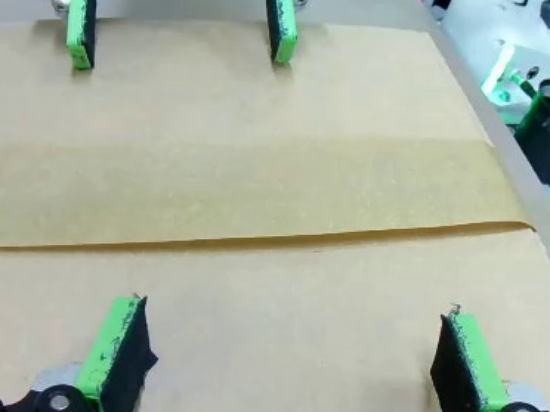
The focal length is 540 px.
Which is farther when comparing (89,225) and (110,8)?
(110,8)

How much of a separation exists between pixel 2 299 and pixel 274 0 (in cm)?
17.1

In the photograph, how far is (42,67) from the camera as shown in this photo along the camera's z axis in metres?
0.225

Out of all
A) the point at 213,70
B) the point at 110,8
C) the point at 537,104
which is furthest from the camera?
the point at 537,104

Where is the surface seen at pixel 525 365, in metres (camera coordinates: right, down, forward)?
(0.083, 0.053, 0.159)

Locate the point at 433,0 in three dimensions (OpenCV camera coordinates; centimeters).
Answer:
(65.5, -83.3, 202.2)

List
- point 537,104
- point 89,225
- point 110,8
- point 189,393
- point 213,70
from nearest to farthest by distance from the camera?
point 189,393 → point 89,225 → point 213,70 → point 110,8 → point 537,104

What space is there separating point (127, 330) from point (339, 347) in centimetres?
6.6

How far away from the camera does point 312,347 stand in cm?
15.5

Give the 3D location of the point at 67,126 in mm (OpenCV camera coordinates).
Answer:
(-83, -32, 203)

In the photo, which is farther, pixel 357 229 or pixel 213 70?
pixel 213 70

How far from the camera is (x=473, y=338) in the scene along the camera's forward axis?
0.399 feet

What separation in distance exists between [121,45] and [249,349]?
0.162 meters

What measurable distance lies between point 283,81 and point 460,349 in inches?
6.00

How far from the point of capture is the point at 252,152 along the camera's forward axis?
204 millimetres

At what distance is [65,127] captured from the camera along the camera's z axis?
7.94 inches

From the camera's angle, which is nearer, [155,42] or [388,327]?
[388,327]

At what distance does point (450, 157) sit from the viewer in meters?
0.217

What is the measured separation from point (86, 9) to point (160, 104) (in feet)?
0.181

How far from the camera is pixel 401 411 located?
146 mm

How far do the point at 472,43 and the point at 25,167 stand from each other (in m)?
0.583

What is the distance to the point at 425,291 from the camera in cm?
17.3

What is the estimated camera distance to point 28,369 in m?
0.138
